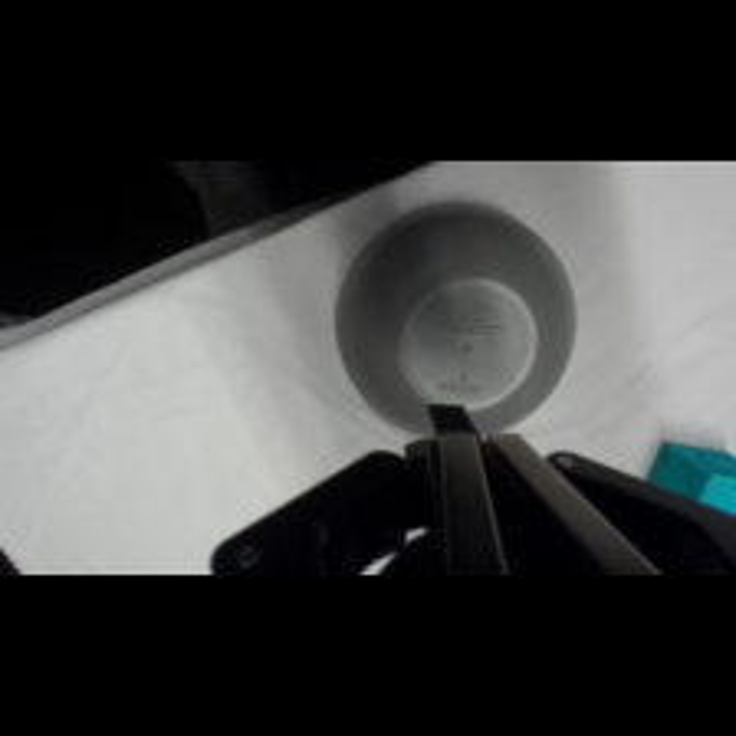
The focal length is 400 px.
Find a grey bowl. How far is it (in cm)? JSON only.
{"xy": [464, 303], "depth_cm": 23.8}
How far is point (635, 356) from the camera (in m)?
0.30
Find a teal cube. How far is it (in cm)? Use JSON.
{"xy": [704, 478], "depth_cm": 28.1}
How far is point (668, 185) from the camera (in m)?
0.27
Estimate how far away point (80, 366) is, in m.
0.31
